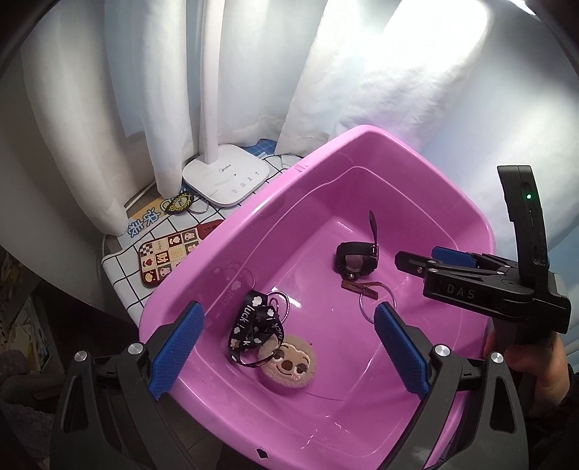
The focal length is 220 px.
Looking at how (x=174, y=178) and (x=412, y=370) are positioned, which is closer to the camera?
(x=412, y=370)

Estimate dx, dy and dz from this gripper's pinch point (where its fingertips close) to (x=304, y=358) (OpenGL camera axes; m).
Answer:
(0.018, -0.107, -0.115)

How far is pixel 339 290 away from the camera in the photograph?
13.45 inches

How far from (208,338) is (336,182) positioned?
25.2 centimetres

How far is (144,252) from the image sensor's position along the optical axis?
1.000 ft

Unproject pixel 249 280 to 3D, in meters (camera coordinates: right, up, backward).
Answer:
(-0.044, -0.042, -0.237)

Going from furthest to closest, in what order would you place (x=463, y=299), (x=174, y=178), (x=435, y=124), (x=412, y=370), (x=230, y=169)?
(x=230, y=169) → (x=174, y=178) → (x=435, y=124) → (x=463, y=299) → (x=412, y=370)

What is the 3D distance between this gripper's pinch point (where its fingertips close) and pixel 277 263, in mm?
167

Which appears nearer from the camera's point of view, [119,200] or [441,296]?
[441,296]

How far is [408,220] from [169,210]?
16.05 inches

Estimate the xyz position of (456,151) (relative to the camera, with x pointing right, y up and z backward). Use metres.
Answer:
(0.258, 0.140, -0.252)

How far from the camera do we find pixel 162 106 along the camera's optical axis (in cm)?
21.9

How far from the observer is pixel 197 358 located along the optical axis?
0.149m

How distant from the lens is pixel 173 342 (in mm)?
77

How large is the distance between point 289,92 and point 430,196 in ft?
1.113

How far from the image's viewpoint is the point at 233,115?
359 millimetres

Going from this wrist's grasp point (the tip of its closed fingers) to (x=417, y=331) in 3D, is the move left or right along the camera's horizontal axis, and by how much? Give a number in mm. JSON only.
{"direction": "right", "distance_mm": 56}

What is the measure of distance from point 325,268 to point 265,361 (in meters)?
0.178

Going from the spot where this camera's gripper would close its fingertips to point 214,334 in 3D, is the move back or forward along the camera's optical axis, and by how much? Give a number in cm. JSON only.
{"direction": "forward", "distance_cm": 8.8}

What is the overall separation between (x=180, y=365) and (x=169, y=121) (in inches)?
12.06

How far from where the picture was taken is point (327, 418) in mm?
239

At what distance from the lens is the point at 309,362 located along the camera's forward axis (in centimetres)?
24.4

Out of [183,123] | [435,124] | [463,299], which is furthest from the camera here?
[183,123]

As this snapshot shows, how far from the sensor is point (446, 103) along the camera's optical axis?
18.2cm

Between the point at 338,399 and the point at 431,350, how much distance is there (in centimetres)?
26.5

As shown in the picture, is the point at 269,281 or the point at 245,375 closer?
the point at 245,375

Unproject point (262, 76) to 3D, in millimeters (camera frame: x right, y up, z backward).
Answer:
(-51, 302, -324)
